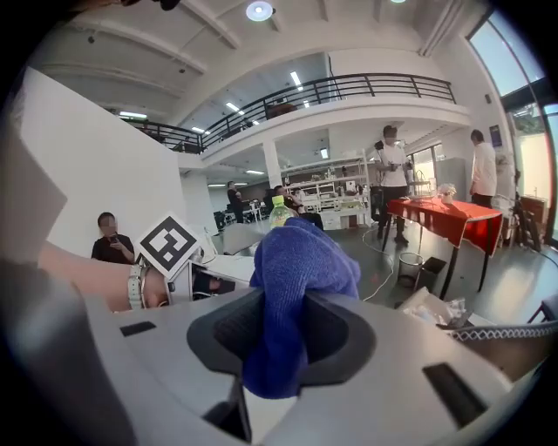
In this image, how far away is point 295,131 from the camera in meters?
2.522

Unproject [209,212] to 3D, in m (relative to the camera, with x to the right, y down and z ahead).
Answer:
(-3.005, -0.418, 5.070)

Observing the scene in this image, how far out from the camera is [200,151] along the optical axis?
3691 millimetres

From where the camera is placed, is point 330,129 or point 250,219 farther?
point 250,219

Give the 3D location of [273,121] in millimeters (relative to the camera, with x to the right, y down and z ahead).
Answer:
(-193, -2273, 2515)

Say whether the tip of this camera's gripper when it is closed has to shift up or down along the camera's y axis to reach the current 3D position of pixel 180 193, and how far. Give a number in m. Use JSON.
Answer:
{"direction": "up", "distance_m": 0.517}

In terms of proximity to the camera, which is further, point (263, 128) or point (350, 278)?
point (263, 128)

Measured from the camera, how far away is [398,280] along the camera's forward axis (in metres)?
1.004

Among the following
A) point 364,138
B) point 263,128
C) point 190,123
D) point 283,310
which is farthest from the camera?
point 190,123

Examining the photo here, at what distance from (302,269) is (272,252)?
3.1 cm

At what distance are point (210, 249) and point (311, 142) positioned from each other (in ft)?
14.079

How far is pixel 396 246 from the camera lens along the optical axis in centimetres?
156.8

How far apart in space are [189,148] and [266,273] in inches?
200.88

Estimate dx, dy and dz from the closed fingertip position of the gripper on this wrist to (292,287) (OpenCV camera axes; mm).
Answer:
(16, 3, 2)

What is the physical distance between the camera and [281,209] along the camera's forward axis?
0.334m

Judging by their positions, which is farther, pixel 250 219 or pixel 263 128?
pixel 250 219

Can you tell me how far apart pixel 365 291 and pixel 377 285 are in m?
0.159

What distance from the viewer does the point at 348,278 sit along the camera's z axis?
0.111 m

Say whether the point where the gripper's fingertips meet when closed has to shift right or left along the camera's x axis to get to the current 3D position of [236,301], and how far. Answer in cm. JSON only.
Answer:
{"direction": "left", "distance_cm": 3.6}

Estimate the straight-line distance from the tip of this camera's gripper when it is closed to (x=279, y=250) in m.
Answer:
0.030

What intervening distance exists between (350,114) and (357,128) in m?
0.815

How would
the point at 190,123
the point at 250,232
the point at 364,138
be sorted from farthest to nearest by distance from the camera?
1. the point at 190,123
2. the point at 364,138
3. the point at 250,232

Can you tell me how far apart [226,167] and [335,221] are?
4.376 meters

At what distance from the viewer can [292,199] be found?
231.2 cm

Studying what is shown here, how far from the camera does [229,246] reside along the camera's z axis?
109.2 cm

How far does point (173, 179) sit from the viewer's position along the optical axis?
1.649 m

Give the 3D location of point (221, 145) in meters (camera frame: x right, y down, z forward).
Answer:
(-1.669, -2.118, 3.122)
